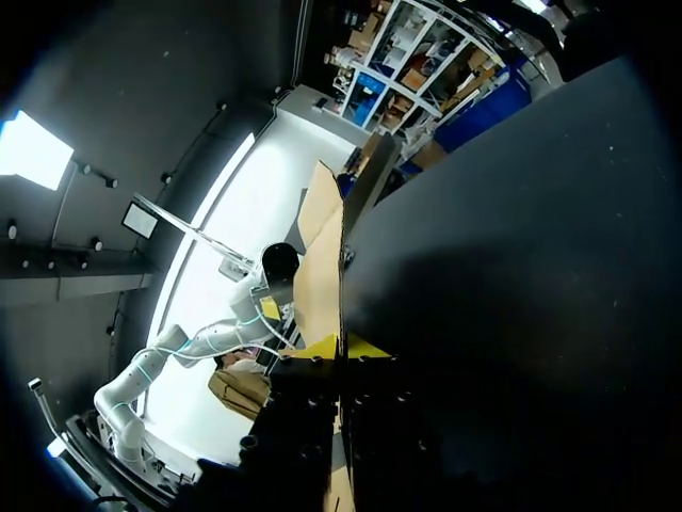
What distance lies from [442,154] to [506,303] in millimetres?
1886

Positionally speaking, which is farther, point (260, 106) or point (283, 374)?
point (260, 106)

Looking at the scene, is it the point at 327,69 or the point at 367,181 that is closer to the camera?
the point at 367,181

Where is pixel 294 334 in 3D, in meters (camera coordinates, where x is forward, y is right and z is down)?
(1.372, -0.318, 0.503)

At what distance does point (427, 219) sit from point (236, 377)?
2.085 metres

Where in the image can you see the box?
[318,268]

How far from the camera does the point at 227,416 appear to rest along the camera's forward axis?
2605mm

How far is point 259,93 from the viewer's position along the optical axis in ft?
9.615

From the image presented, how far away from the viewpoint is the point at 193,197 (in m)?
2.878

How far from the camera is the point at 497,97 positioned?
1.183 m

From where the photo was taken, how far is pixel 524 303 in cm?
11.7

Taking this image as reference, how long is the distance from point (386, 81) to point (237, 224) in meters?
2.904

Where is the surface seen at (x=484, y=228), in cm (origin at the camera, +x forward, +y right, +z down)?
(19.8, 14.5, -2.9)

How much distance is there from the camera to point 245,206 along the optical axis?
322.9cm

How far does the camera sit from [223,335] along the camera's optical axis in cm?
47.3

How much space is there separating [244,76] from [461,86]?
3.289 m

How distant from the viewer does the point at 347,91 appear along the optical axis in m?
2.495

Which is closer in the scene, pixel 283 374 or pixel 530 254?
pixel 283 374
